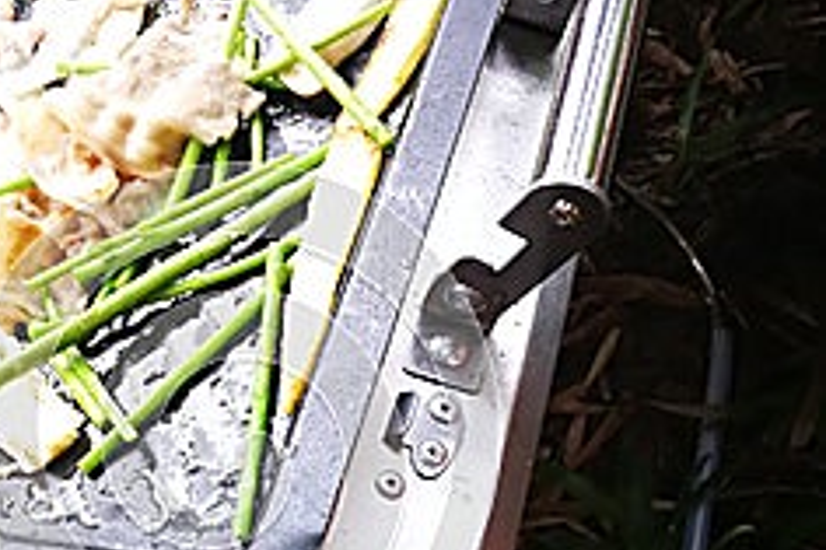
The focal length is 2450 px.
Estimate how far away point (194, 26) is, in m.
0.83
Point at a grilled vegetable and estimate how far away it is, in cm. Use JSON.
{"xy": [362, 155], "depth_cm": 76.6}
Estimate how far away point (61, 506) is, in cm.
73.0
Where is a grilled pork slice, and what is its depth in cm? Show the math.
Position in the image: (155, 99)
Edge pixels: (68, 131), (236, 71)
Apparent size = √((236 − 68)² + (131 − 71)²) = 178 px
Actual size ≈ 5.8 cm
Depth = focal length × actual size / apparent size = 2450 × 5.8 / 178 = 79.8 cm
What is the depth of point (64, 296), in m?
0.78
